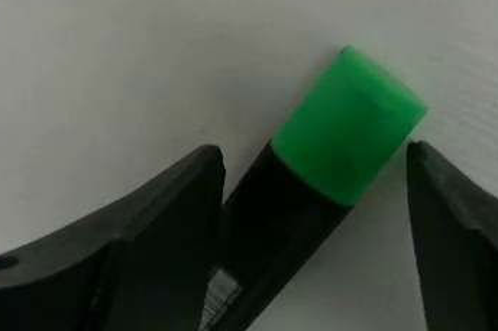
Q: Which way to the green-capped black marker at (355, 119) from the tool tip, left or right?
A: right
